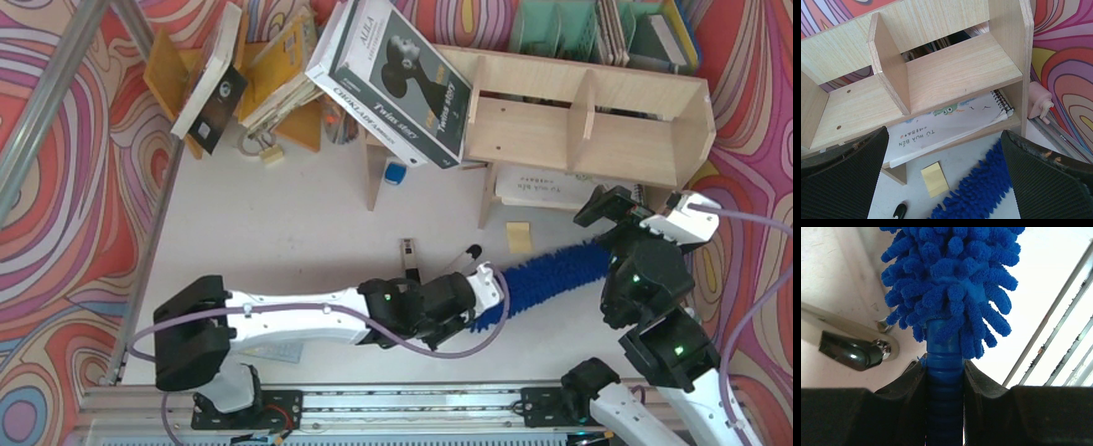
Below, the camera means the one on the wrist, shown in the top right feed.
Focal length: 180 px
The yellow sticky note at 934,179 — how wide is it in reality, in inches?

2.1

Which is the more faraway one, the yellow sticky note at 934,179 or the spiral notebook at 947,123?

yellow sticky note

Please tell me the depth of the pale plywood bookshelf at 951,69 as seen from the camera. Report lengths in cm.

32.1

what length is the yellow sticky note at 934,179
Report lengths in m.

0.078

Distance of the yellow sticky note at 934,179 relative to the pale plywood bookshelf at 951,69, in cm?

29.1

